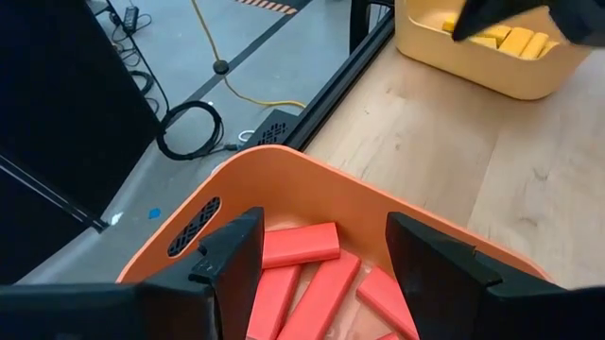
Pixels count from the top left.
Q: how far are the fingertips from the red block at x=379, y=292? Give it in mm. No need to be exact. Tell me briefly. 125 millimetres away.
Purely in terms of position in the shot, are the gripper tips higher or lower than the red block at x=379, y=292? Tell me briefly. In the shot, the gripper tips appear higher than the red block at x=379, y=292.
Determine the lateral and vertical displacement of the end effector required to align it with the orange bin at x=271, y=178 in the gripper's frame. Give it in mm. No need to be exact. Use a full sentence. The gripper should go 35 millimetres to the left and 27 millimetres down.
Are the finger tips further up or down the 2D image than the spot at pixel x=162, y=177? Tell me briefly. The finger tips are further down in the 2D image.
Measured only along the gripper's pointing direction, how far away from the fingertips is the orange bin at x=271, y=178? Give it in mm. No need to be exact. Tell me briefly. Approx. 117 millimetres.
